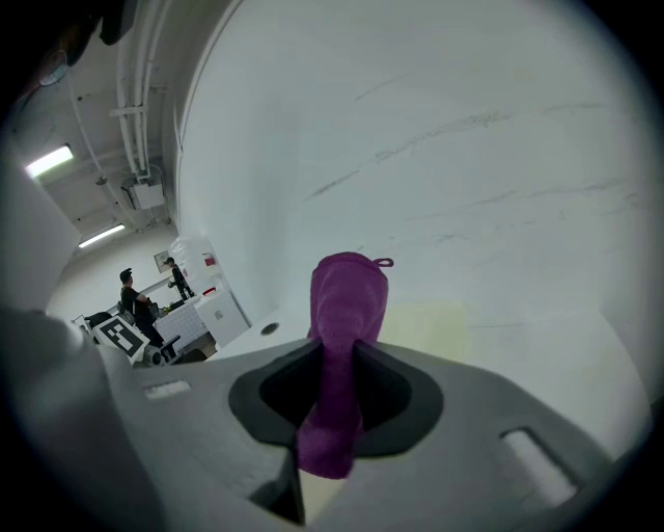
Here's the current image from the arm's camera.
(1) Depth reading at the pale yellow sheet at [427, 328]? Reply in plain English.
Solution: About 24.1 centimetres from the camera.
(2) Check whether the distance from the camera to the purple cloth at [349, 301] exceeds 5.8 centimetres.
Solution: Yes.
(3) Am I right that the spot at [465, 283] is closer to the camera than the spot at [354, 390], or not?
Solution: No.
(4) depth of the spot at [390, 322]
Reply in plain English.
Solution: Looks like 27.2 centimetres.
